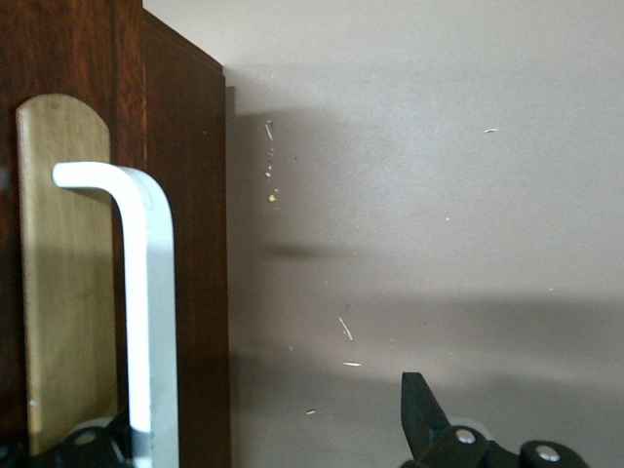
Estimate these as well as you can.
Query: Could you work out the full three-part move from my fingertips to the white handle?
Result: Left 40 millimeters / up 79 millimeters / back 49 millimeters
